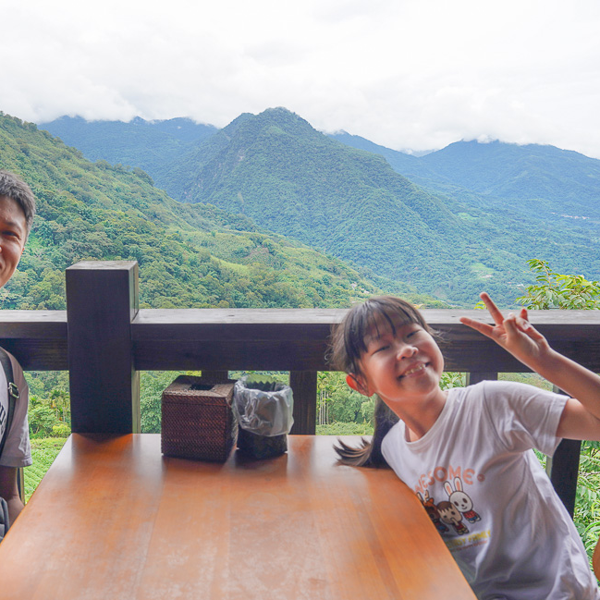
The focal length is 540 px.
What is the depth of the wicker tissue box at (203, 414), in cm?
115.3
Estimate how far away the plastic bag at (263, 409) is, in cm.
116.3
